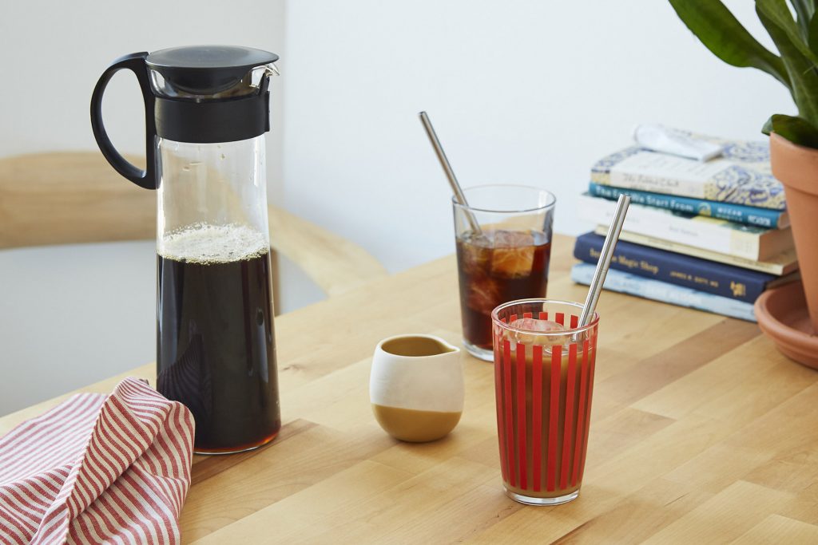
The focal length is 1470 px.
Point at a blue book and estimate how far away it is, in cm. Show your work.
Position in the image: (680, 270)
Endpoints: (573, 246), (791, 279)
Apparent size = √((791 - 573)² + (279 - 246)²) = 220 px
Actual size ≈ 21.0 cm
Distance from the camera = focal length × actual size / apparent size = 1470 × 21.0 / 220 = 140.3 cm
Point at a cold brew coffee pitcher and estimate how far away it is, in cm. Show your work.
Position in the image: (208, 235)
Endpoints: (189, 49), (232, 451)
Apparent size = √((232 - 189)² + (451 - 49)²) = 404 px
Actual size ≈ 29.1 cm
Distance from the camera = focal length × actual size / apparent size = 1470 × 29.1 / 404 = 105.9 cm
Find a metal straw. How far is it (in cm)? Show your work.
Position in the image: (604, 260)
Endpoints: (582, 325), (625, 196)
Apparent size = √((625 - 582)² + (325 - 196)²) = 136 px
Actual size ≈ 9.2 cm
Distance from the camera = focal length × actual size / apparent size = 1470 × 9.2 / 136 = 99.4 cm
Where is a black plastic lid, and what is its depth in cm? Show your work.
Position in the image: (207, 65)
Endpoints: (148, 67), (277, 59)
Apparent size = √((277 - 148)² + (67 - 59)²) = 129 px
Actual size ≈ 8.9 cm
Distance from the camera = focal length × actual size / apparent size = 1470 × 8.9 / 129 = 101.4 cm
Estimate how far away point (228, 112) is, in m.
1.02
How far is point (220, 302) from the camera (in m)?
1.06
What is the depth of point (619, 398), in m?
1.20
